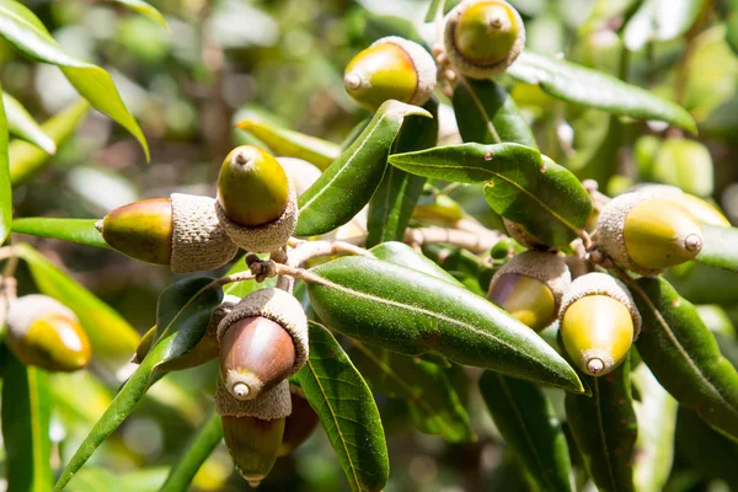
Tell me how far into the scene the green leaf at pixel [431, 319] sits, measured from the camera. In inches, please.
It's 9.2 inches away.
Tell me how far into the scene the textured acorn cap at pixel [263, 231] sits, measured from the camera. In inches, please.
It's 9.1 inches away.
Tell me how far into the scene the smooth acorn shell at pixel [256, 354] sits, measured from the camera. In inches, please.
It's 8.8 inches away.
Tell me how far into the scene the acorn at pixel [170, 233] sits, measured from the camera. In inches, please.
It's 9.3 inches away.
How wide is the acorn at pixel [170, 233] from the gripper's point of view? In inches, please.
I'd say 0.5 inches.
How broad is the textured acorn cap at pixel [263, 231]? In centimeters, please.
Best guess: 1.3 centimeters.
